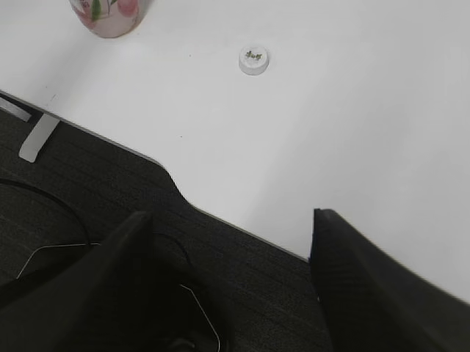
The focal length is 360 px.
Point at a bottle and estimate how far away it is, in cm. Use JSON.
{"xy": [110, 18], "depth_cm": 36.8}
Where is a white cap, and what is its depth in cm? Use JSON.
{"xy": [253, 60], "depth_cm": 36.1}
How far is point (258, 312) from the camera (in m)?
0.983
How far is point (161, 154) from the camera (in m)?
0.348
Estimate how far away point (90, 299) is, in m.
0.073
